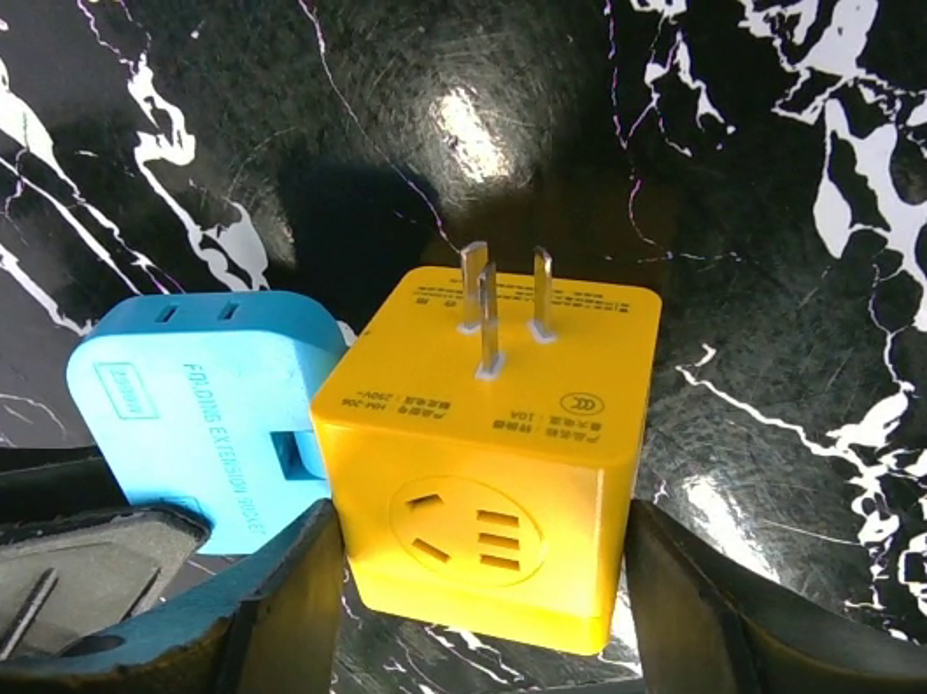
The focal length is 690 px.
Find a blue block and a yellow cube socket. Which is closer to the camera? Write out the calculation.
Blue block: pixel (193, 386), depth ≈ 14.2 cm
Yellow cube socket: pixel (481, 416), depth ≈ 11.8 cm
Compare the depths: 11.8 < 14.2
Closer: yellow cube socket
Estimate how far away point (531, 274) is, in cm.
16.0
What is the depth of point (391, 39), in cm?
13.4
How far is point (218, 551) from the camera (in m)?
0.17
